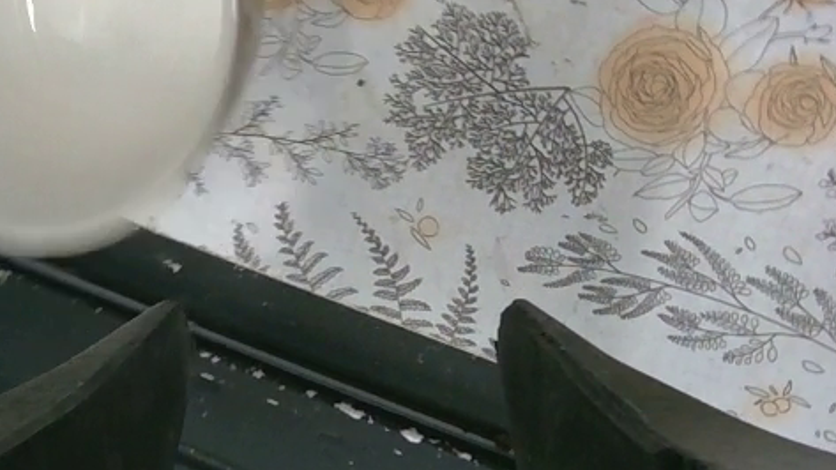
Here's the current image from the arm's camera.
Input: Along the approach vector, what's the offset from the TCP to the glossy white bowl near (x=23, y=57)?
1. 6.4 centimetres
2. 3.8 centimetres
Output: 1
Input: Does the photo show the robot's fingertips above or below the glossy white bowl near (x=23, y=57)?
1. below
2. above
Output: 1
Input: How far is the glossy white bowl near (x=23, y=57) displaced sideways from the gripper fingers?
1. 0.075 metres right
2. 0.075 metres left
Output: 2
